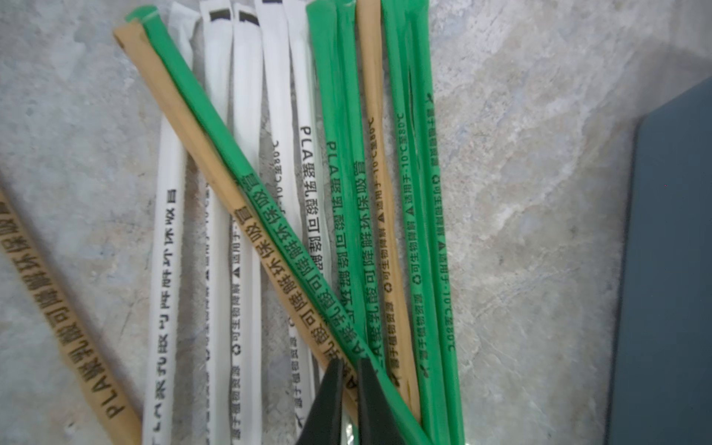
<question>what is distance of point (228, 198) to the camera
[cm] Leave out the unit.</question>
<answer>9.7</answer>
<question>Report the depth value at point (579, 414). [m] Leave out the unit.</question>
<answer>0.120</answer>
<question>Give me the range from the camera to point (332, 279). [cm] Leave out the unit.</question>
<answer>11.1</answer>
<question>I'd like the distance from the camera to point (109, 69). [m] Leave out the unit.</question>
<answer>0.111</answer>
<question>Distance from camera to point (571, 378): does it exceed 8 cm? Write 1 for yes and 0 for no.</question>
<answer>1</answer>
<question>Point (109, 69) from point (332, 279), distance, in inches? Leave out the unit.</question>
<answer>5.2</answer>
